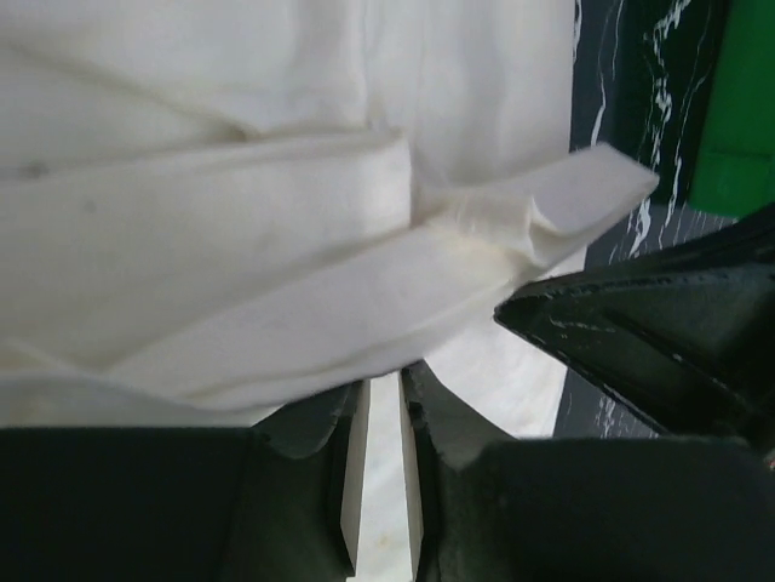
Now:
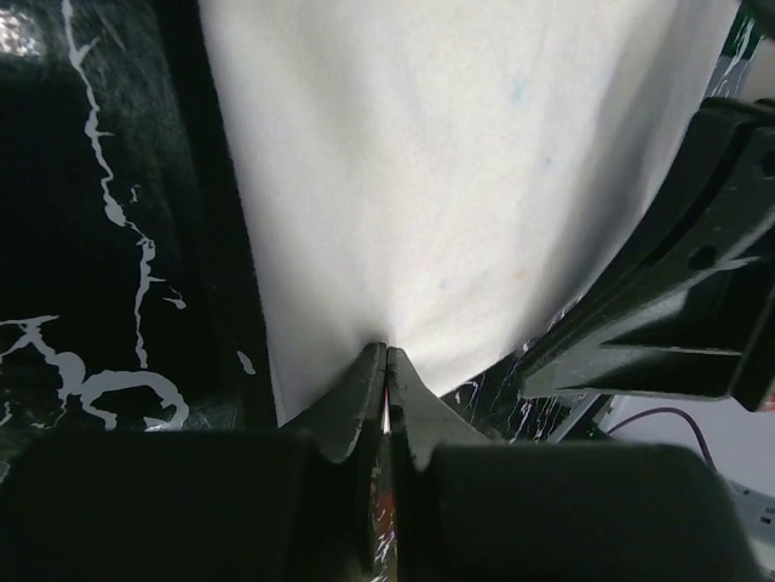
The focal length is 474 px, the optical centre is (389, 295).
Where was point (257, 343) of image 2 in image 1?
moved
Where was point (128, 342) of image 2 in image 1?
out of view
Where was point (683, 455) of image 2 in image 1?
on the gripper
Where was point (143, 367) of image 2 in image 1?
out of view
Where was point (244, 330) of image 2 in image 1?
moved
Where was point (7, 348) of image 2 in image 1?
out of view
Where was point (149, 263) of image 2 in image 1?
out of view
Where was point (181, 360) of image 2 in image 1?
moved
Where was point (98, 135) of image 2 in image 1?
out of view
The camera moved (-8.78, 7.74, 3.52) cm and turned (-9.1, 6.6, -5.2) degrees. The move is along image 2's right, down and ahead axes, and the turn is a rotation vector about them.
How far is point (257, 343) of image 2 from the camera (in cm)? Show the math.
In image 1: it moved, so can't triangulate
Estimated depth: about 11.6 cm
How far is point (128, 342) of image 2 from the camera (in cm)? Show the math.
In image 1: out of view, so can't triangulate
Estimated depth: about 9.1 cm
